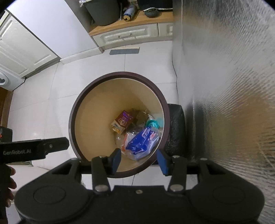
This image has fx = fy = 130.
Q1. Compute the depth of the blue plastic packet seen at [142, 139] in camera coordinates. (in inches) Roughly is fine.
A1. Roughly 17 in.

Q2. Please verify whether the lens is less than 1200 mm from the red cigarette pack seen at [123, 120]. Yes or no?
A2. yes

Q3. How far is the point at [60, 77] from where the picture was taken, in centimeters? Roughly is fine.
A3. Roughly 102 cm.

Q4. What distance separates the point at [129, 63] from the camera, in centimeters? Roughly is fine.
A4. Looks like 89 cm.

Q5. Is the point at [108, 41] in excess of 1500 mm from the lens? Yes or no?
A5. no

